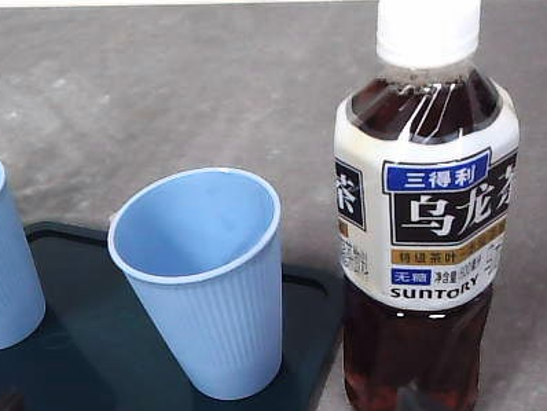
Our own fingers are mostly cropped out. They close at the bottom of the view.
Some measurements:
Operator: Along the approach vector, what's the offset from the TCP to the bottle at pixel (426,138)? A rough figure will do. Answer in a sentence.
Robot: In the pointing direction, the distance still to close between the jaws and the bottle at pixel (426,138) is 4 inches.
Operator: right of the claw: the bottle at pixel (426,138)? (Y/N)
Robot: Y
